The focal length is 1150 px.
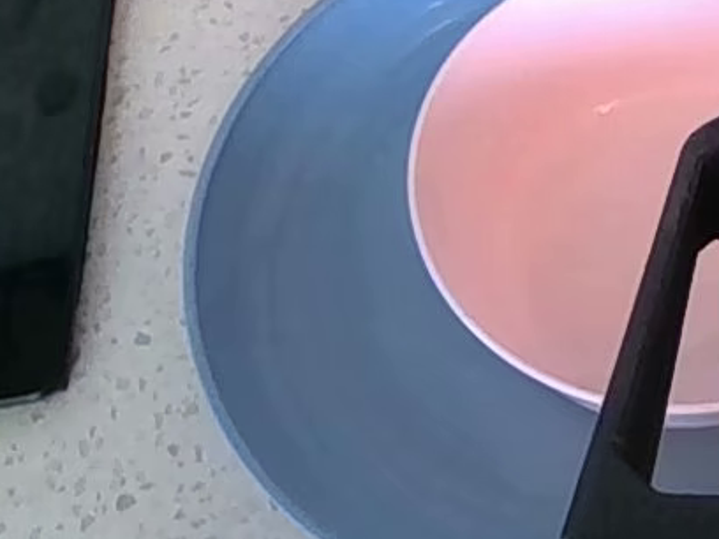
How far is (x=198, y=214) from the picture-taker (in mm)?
331

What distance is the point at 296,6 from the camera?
15.81 inches

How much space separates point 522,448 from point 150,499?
0.099 m

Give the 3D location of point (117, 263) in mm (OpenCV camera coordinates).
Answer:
(-67, -2, 364)

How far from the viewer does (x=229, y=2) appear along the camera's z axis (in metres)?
0.412

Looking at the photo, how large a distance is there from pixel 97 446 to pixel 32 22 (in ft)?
0.524

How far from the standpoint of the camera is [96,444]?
13.16 inches

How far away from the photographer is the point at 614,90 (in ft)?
1.009

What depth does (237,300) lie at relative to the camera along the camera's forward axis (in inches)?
12.69

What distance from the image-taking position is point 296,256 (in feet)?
1.080

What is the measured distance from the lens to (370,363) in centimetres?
31.0

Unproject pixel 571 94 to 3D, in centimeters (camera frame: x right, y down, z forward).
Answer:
(5.8, -4.8, 30.9)

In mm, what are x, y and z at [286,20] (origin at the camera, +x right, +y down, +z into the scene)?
(-22, -84, 400)

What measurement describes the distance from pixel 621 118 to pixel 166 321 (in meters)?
0.141

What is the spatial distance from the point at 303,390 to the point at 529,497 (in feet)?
0.211

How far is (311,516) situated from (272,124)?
0.396 ft

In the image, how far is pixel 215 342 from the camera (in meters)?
0.314
